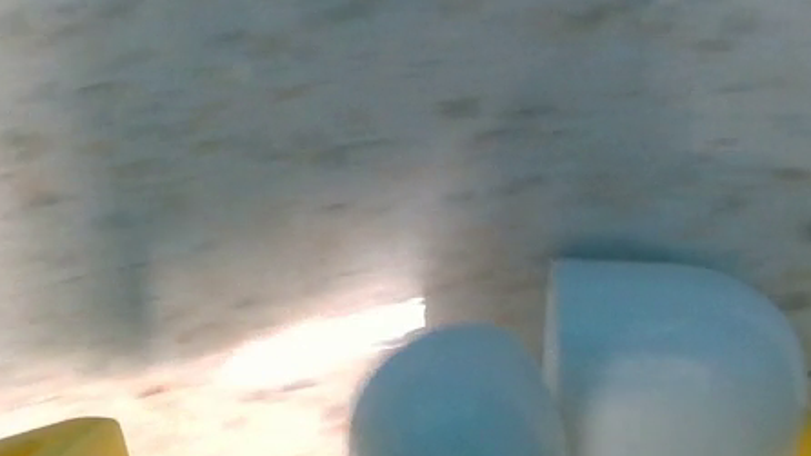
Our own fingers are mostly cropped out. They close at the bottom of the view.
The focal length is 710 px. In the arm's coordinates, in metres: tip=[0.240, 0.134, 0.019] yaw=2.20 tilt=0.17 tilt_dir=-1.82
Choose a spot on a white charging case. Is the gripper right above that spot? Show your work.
White charging case: pixel (666, 438)
Spot straight below the gripper: (449, 453)
Error right in the image: about 0.027 m
Error up in the image: about 0.006 m
Image right, in the arm's axes = (cos(yaw), sin(yaw)) = (cos(2.20), sin(2.20)) = (-0.589, 0.808)
Image up, in the arm's axes = (-sin(yaw), cos(yaw)) = (-0.808, -0.589)
Move = error right * image right + error up * image up = 0.027 * (-0.589, 0.808) + 0.006 * (-0.808, -0.589) = (-0.021, 0.018) m
New position = tip + move = (0.240, 0.134) + (-0.021, 0.018) = (0.219, 0.152) m
Distance to move = sqrt((-0.021)^2 + 0.018^2) = 0.028 m
Lined up (within 0.02 m)? 0.028 >= 0.02, so no
